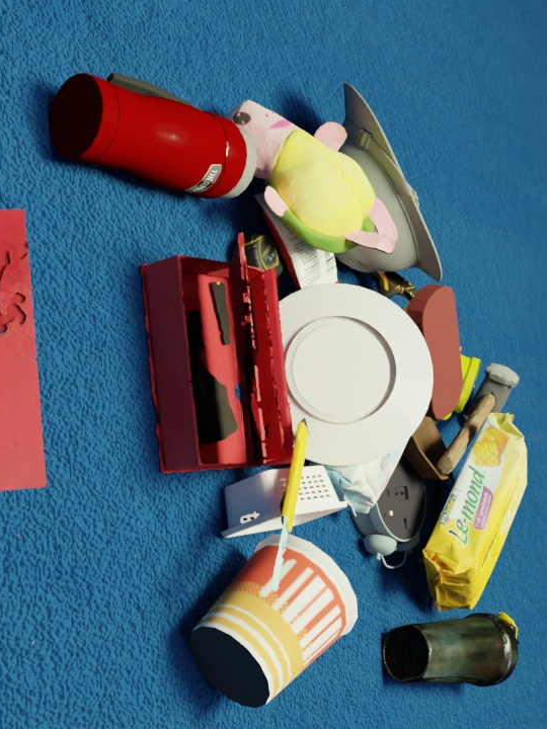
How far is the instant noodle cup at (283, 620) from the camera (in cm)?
88.7
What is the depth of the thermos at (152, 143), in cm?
90.1
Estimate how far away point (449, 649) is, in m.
1.139
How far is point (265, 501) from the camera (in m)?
0.939
